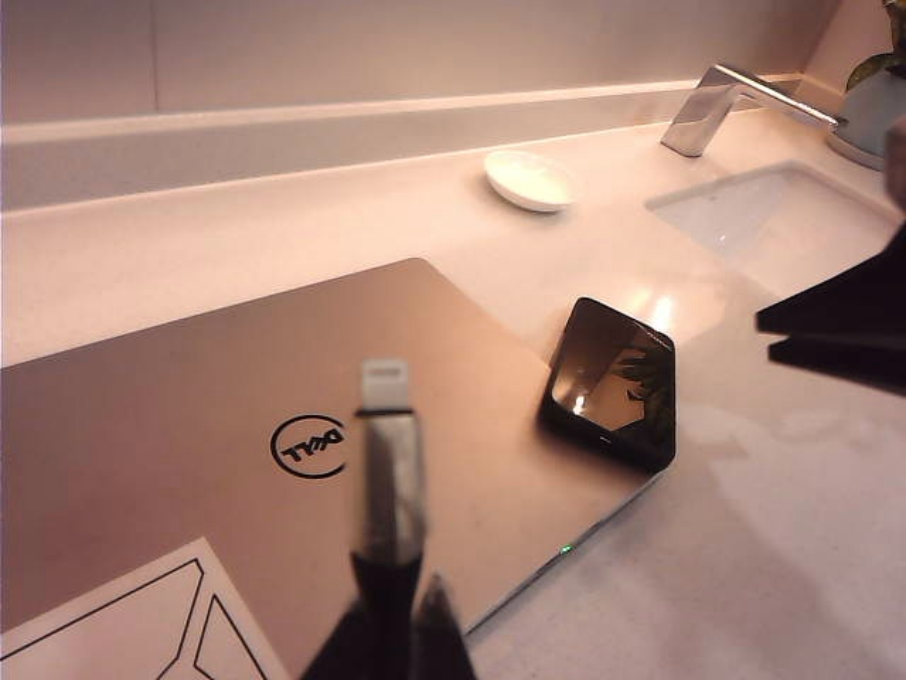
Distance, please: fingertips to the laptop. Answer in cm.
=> ~24.3 cm
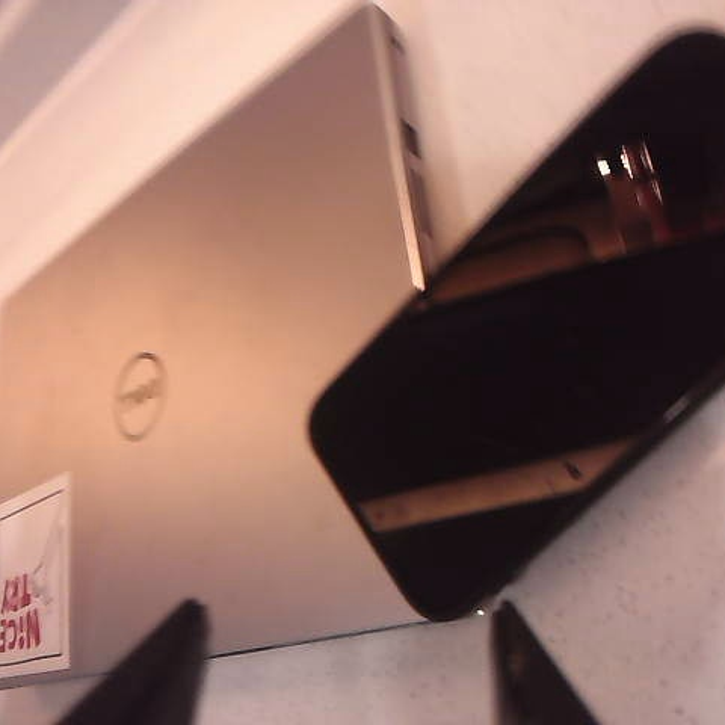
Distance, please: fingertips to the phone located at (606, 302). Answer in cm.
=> ~11.6 cm
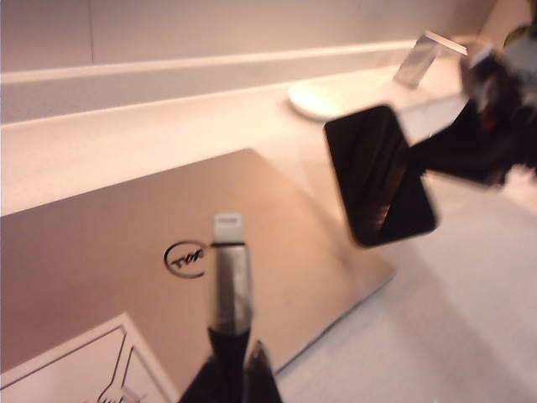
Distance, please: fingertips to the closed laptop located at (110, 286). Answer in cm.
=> ~21.9 cm
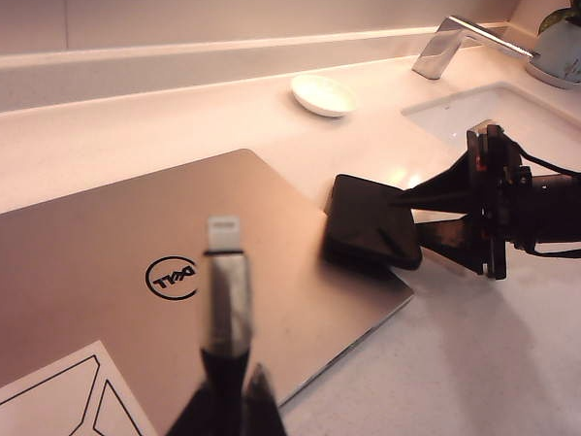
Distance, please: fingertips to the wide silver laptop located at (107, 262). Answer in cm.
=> ~24.5 cm
